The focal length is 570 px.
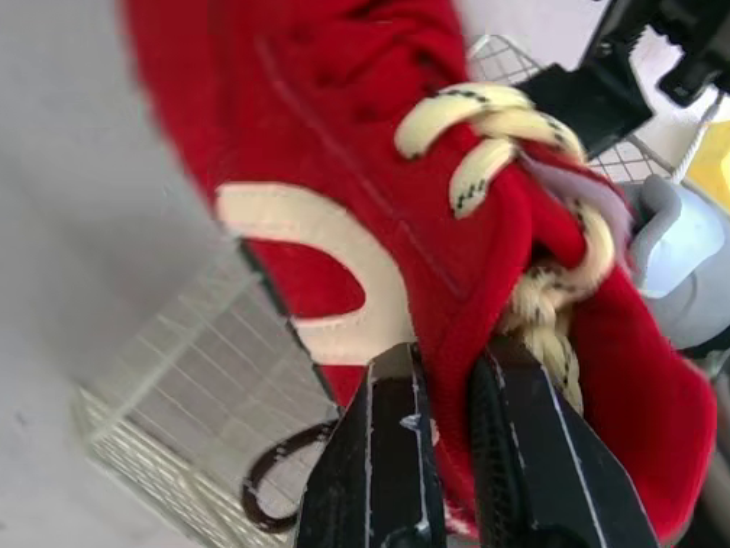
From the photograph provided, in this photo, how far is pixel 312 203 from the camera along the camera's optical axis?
10.6cm

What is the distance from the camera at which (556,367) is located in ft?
0.319

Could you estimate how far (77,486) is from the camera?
0.287m

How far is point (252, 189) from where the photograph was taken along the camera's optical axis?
114 mm

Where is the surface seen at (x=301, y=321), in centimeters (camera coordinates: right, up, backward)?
(-1.4, -1.1, -12.8)

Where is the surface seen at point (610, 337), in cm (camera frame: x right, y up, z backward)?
(4.2, -1.1, -9.5)

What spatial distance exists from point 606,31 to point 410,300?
0.459ft

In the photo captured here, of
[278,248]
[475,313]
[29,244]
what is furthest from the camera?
[29,244]

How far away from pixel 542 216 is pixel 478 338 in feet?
0.086

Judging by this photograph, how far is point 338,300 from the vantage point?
4.68 inches

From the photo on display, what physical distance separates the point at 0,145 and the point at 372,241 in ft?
0.795

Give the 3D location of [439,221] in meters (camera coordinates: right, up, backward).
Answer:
(0.012, 0.008, -0.091)

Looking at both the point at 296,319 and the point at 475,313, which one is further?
the point at 296,319

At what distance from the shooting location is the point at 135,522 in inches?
11.86

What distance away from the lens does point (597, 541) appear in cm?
5.7

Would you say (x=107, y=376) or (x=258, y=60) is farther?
(x=107, y=376)

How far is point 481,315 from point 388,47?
5.2 centimetres

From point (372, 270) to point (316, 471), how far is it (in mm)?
43

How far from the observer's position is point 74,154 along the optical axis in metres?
0.282

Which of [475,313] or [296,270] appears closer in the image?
[475,313]

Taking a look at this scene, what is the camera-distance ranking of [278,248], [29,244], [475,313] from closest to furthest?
1. [475,313]
2. [278,248]
3. [29,244]

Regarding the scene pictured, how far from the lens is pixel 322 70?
0.336ft

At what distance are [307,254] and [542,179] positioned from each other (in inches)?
1.84
